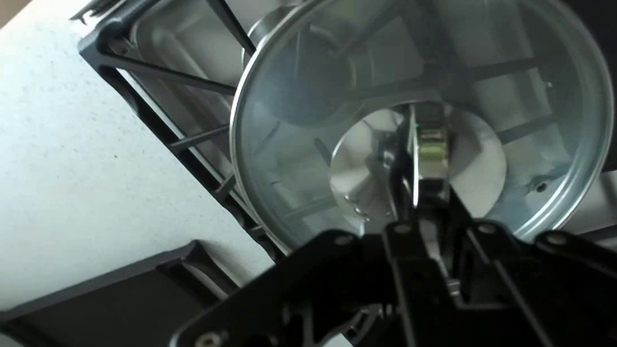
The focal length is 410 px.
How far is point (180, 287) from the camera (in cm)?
61.0
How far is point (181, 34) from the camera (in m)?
0.413
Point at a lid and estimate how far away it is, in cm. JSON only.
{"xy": [453, 35], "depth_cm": 18.3}
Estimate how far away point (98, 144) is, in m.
0.492
